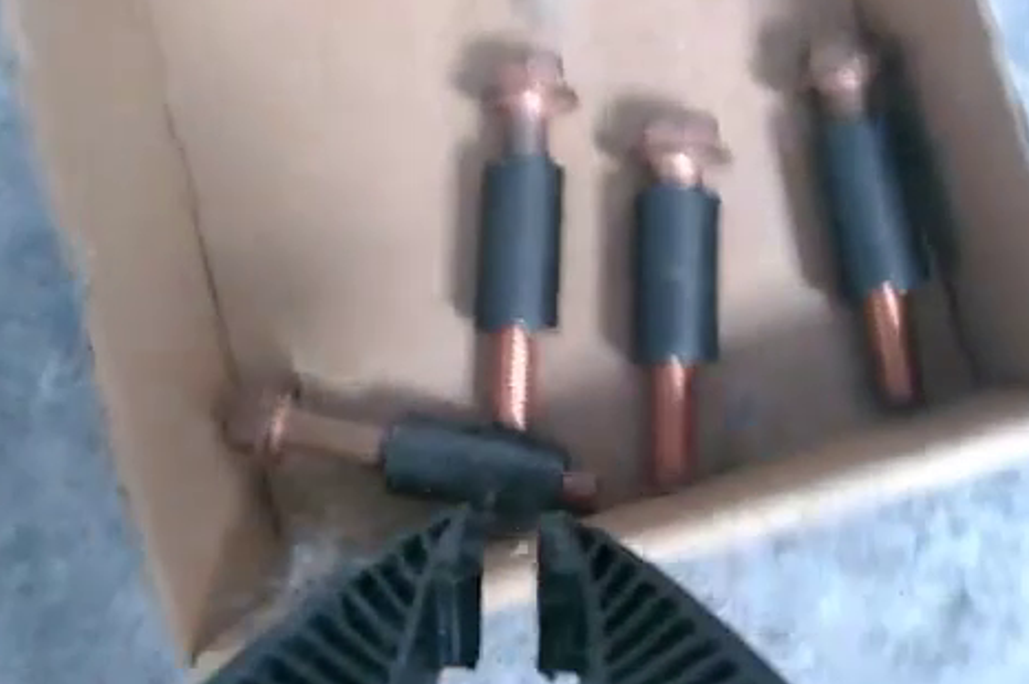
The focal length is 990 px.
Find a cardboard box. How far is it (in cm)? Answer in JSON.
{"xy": [250, 7], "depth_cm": 22.4}
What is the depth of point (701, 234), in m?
0.200
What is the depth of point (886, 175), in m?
0.196
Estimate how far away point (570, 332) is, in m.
0.213
